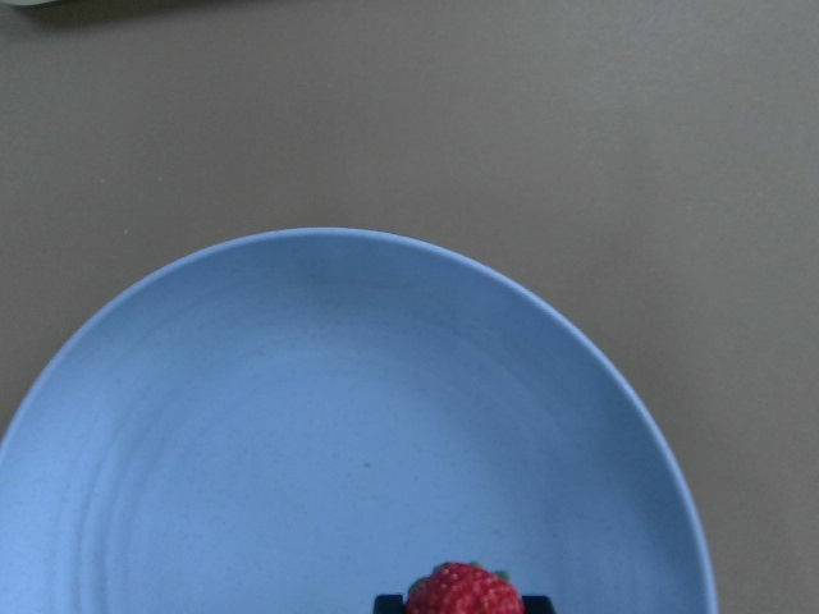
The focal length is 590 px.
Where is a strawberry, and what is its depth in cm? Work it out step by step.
Pixel: (458, 587)
Opposite edges: (410, 588), (515, 588)
Size in the image = 515 - 410 = 105 px
Real size ~ 2.1 cm
Depth = focal length * real size / size in the image = 590 * 2.1 / 105 = 11.8 cm
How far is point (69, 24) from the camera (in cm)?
24.2
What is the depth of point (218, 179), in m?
0.224
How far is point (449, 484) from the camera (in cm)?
19.6
